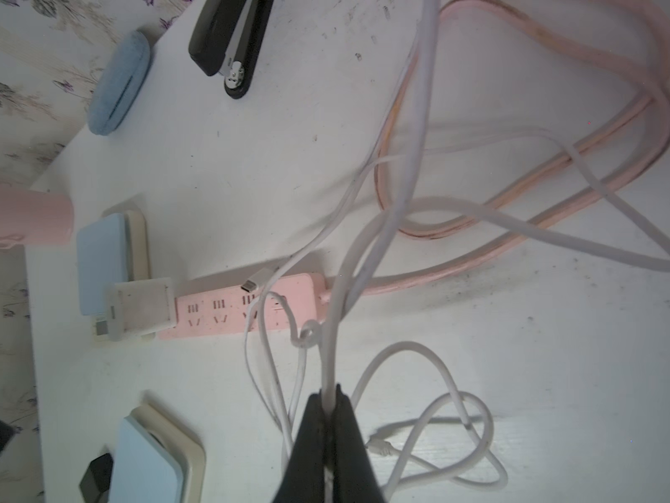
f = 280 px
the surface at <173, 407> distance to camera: 14.4 in
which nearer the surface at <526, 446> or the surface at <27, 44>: the surface at <526, 446>
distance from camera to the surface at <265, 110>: 12.1 in
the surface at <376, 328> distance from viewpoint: 9.7 in
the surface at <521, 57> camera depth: 8.0 in
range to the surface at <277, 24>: 12.0 in
